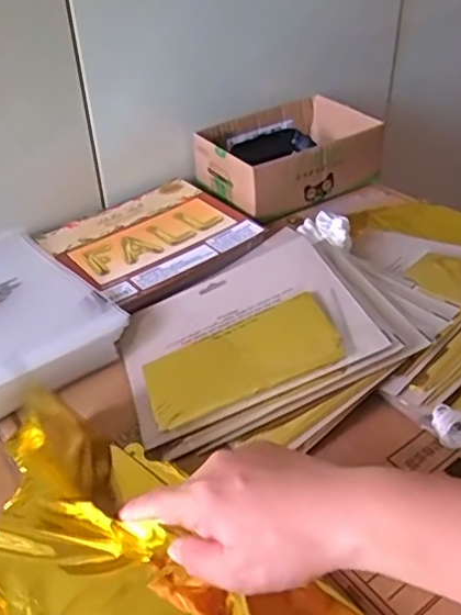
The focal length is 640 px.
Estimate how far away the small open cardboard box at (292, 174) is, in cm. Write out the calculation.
Opposite edges: (197, 180), (384, 123)
Actual size ≈ 23.4 cm
Size in pixels = √((384 - 197)² + (180 - 123)²) = 195 px
Distance from the camera = focal length · actual size / size in pixels = 640 · 23.4 / 195 = 76.8 cm
